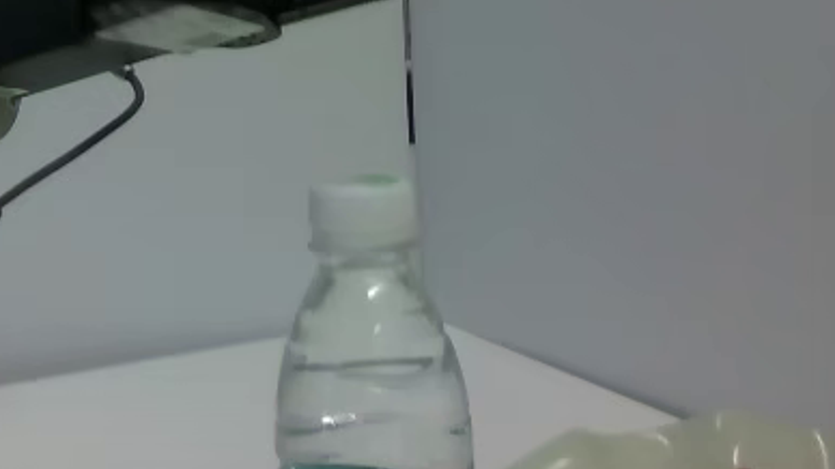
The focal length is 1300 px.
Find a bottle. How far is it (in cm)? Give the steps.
Position in the image: (375, 429)
Endpoints: (279, 388), (464, 385)
Size in pixels = sqrt((464 - 279)^2 + (388 - 385)^2) = 185 px
Physical size ≈ 5.6 cm
Depth = focal length * physical size / size in pixels = 1300 * 5.6 / 185 = 39.4 cm
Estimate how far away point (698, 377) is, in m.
0.69
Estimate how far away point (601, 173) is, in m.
0.74
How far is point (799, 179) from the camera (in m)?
0.62
